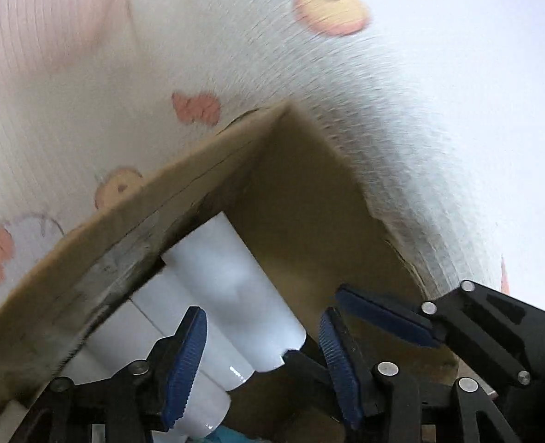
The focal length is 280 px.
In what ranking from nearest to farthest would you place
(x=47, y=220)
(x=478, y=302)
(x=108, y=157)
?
(x=478, y=302) → (x=47, y=220) → (x=108, y=157)

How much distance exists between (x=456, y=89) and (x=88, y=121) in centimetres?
32.8

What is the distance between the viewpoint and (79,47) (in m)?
0.212

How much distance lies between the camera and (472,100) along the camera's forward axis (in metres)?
0.152

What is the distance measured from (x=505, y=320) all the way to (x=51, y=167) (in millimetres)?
351

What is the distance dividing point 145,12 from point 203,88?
0.100m

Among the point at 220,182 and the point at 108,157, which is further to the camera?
the point at 108,157

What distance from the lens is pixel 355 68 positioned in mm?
154

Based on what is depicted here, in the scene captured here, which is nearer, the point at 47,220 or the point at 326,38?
the point at 326,38

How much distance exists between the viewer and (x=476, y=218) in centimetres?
17.0

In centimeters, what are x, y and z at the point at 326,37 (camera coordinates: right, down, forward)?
(3.4, -11.6, 14.8)

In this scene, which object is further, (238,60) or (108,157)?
(108,157)

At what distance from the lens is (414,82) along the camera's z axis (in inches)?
6.03

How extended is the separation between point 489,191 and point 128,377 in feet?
0.780

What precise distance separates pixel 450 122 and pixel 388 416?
0.181 meters

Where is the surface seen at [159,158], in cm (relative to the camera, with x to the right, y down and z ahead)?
(-11.6, -6.6, 27.3)

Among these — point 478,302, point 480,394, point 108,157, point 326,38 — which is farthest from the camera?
point 108,157

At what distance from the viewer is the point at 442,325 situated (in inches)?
4.34

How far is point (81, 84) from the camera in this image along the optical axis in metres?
0.227

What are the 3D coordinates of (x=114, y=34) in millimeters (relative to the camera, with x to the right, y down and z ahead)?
(-165, -201, 217)

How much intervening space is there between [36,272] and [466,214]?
0.238m

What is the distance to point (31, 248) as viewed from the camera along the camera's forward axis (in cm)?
17.9

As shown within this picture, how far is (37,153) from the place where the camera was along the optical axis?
0.650 ft
